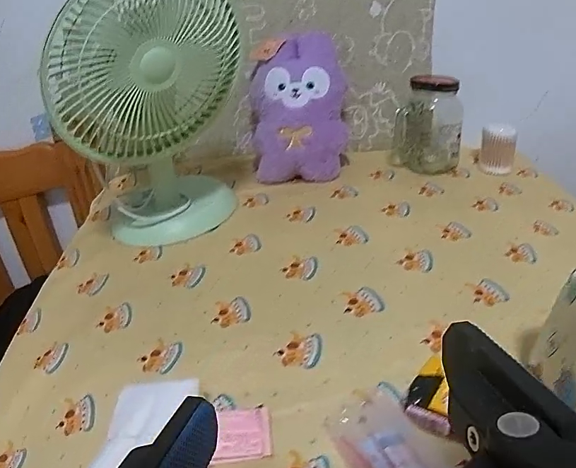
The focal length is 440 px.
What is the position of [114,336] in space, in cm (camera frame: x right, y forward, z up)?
(-16.0, 36.8, -8.8)

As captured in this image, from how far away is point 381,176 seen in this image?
24.25 inches

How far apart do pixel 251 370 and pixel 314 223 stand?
0.23 m

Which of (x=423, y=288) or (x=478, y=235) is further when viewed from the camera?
(x=478, y=235)

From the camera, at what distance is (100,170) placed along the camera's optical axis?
2.270ft

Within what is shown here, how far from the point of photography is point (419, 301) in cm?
36.7

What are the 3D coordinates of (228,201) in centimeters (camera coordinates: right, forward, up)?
(-7.8, 56.3, 4.3)

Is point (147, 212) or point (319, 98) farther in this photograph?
point (319, 98)

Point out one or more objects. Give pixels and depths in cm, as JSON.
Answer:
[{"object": "pink card", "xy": [241, 435], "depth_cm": 25.9}]

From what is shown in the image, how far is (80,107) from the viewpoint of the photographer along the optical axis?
36.7 centimetres

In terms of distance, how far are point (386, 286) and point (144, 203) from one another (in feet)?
1.07

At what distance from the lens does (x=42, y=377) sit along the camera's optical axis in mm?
328

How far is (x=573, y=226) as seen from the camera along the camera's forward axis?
0.46 m

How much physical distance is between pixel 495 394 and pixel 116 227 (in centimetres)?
53.7

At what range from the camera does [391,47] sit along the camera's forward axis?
0.63 meters

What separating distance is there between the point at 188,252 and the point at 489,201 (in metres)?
0.38

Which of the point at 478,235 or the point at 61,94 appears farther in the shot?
the point at 478,235

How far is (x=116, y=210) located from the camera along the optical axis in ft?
1.91
